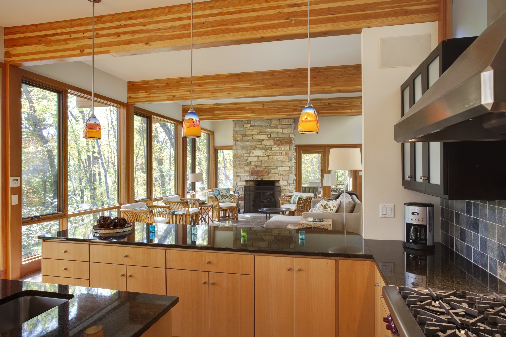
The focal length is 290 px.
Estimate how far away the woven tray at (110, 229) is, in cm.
275.0
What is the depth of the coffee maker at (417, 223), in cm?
223.8
